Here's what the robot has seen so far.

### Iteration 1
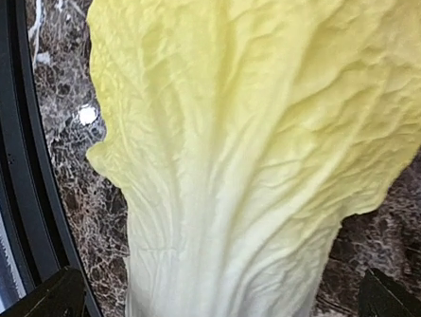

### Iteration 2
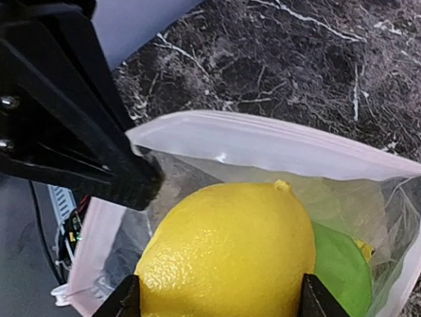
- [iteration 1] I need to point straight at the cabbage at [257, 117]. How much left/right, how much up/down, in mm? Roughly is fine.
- right: 8 mm and up: 58 mm
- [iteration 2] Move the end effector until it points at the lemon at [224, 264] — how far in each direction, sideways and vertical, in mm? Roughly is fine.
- right: 1 mm and up: 17 mm
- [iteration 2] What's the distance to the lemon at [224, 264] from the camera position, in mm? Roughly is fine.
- approximately 84 mm
